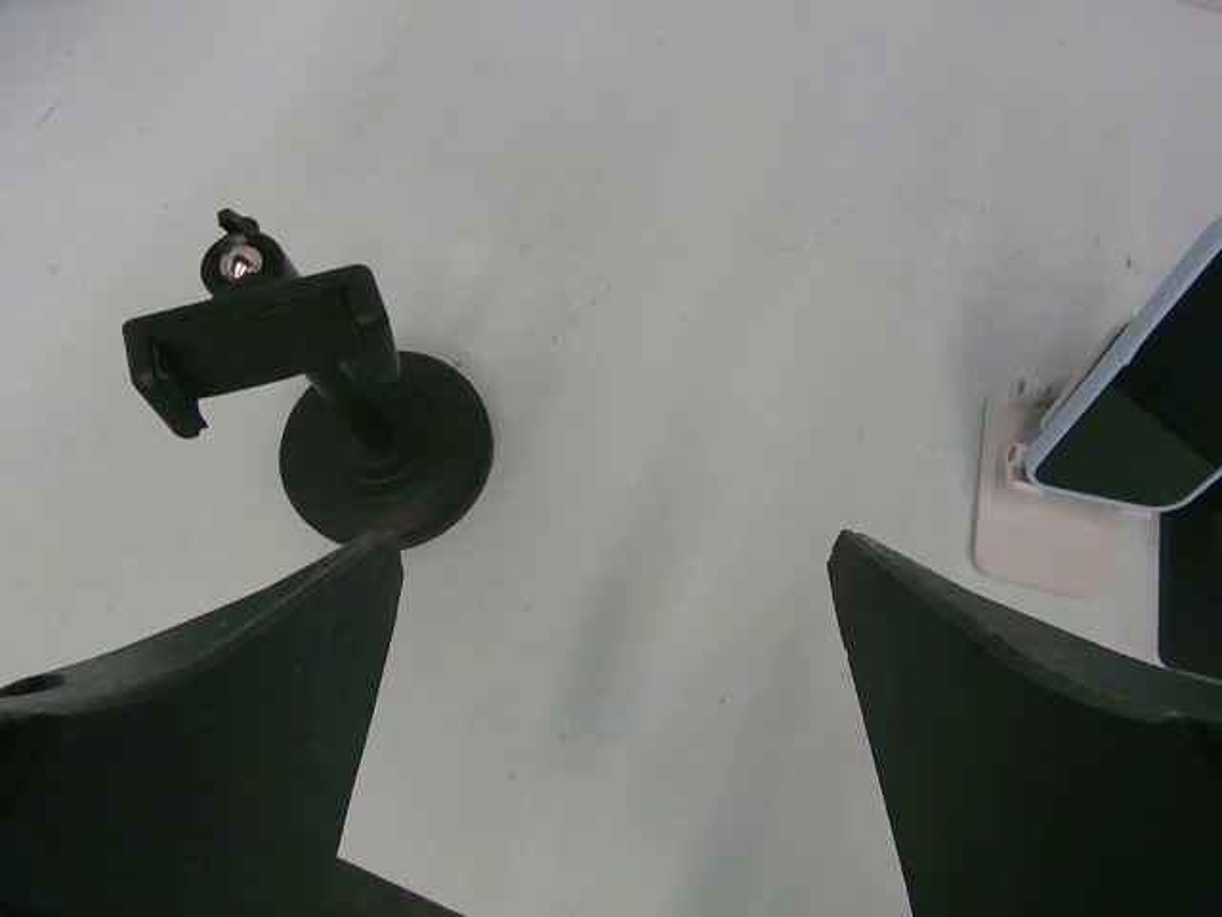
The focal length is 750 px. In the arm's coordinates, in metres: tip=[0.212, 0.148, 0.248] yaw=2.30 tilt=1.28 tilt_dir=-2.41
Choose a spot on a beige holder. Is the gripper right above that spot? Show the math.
Beige holder: pixel (1032, 526)
Spot straight below the gripper: (628, 683)
Offset right in the picture ≈ 0.212 m
Offset up in the picture ≈ 0.077 m
Picture right, in the arm's axes = (cos(yaw), sin(yaw)) = (cos(2.30), sin(2.30)) = (-0.666, 0.746)
Picture up, in the arm's axes = (-sin(yaw), cos(yaw)) = (-0.746, -0.666)
Move = offset right × picture right + offset up × picture up = 0.212 × (-0.666, 0.746) + 0.077 × (-0.746, -0.666) = (-0.199, 0.107) m
Target = tip + move = (0.212, 0.148) + (-0.199, 0.107) = (0.013, 0.255) m
Length of the move = √((-0.199)² + 0.107²) = 0.226 m
Lined up (within 0.02 m)? 0.226 ≥ 0.02, so no
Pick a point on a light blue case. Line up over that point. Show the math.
Light blue case: pixel (1127, 402)
Spot straight below the gripper: (628, 683)
Offset right in the picture ≈ 0.210 m
Offset up in the picture ≈ 0.100 m
Picture right, in the arm's axes = (cos(yaw), sin(yaw)) = (cos(2.30), sin(2.30)) = (-0.666, 0.746)
Picture up, in the arm's axes = (-sin(yaw), cos(yaw)) = (-0.746, -0.666)
Move = offset right × picture right + offset up × picture up = 0.210 × (-0.666, 0.746) + 0.100 × (-0.746, -0.666) = (-0.214, 0.090) m
Target = tip + move = (0.212, 0.148) + (-0.214, 0.090) = (-0.002, 0.238) m
Length of the move = √((-0.214)² + 0.090²) = 0.232 m
Lined up before the move (within 0.02 m)? 0.232 ≥ 0.02, so no
